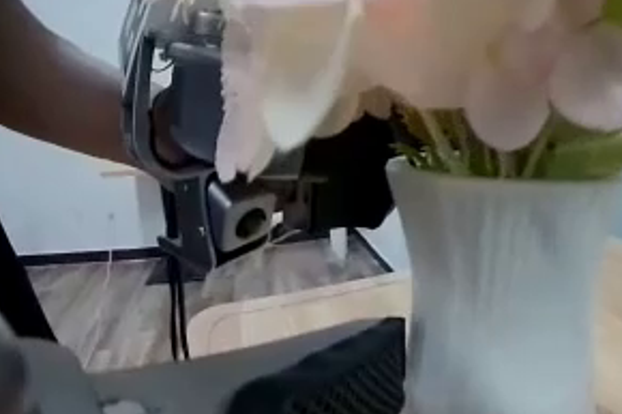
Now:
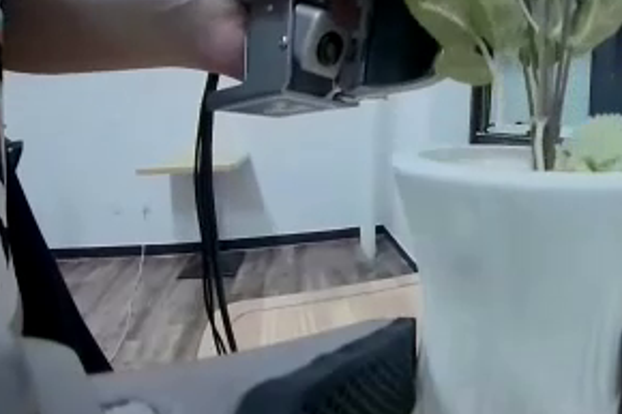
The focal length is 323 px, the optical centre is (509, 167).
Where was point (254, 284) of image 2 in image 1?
[223, 288]
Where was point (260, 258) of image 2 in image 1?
[229, 261]
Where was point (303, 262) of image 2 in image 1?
[273, 265]
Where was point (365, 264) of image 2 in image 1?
[337, 266]
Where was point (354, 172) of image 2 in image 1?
hidden
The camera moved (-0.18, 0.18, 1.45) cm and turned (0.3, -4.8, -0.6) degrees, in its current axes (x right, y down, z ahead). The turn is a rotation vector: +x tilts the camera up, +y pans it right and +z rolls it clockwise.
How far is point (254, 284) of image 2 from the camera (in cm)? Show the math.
Same point in image 1: (223, 288)
Lens distortion: too large to triangulate
Depth by eye: about 161.3 cm
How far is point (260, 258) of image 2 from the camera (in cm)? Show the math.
Same point in image 1: (229, 261)
Lens distortion: too large to triangulate
Depth by eye: about 193.4 cm
